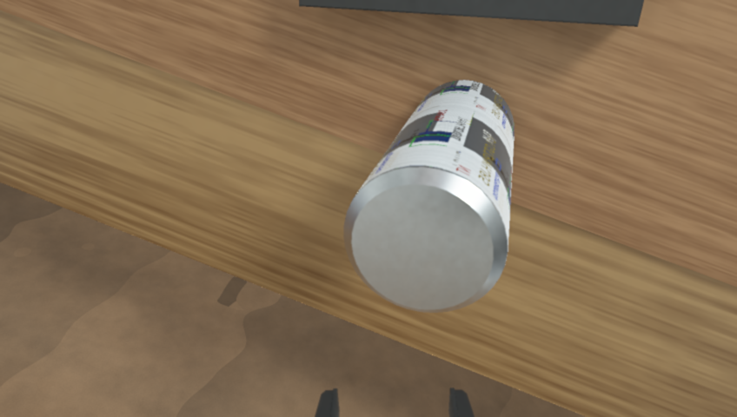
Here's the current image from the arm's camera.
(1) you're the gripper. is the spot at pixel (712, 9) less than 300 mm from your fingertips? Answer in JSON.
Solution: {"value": true}
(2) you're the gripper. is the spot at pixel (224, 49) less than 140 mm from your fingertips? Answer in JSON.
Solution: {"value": false}
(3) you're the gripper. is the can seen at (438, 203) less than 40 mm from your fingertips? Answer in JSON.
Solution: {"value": false}
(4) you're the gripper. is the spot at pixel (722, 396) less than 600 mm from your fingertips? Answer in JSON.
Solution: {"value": true}
